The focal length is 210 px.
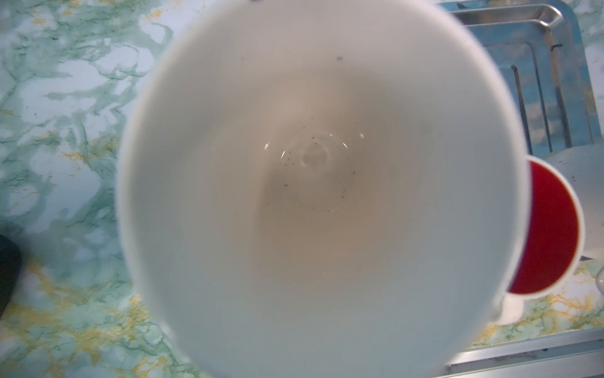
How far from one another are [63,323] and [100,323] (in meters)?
0.034

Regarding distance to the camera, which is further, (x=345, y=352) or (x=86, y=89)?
(x=86, y=89)

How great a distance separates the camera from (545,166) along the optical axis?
0.138 m

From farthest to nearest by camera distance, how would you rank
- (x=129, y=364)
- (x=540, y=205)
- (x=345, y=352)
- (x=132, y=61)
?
1. (x=132, y=61)
2. (x=129, y=364)
3. (x=540, y=205)
4. (x=345, y=352)

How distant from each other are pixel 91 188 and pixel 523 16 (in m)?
0.487

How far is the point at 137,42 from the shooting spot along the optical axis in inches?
8.84

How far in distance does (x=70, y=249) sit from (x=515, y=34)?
1.666ft

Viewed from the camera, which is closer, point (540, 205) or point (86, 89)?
point (540, 205)

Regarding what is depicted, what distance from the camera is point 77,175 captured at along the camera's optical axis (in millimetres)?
212

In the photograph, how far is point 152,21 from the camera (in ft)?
0.744

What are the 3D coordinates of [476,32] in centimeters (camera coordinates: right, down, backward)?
(17.6, -14.6, -23.1)

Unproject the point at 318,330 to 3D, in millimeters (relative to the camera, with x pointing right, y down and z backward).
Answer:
(1, 43, -62)

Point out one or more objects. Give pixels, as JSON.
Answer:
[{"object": "pale ceramic mug", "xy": [320, 183]}]

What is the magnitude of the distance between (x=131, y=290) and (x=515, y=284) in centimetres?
31.9

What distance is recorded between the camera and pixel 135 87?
0.221m

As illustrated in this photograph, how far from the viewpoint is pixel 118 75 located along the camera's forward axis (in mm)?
221

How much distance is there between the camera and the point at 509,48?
0.230m

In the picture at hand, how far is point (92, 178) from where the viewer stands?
212 mm
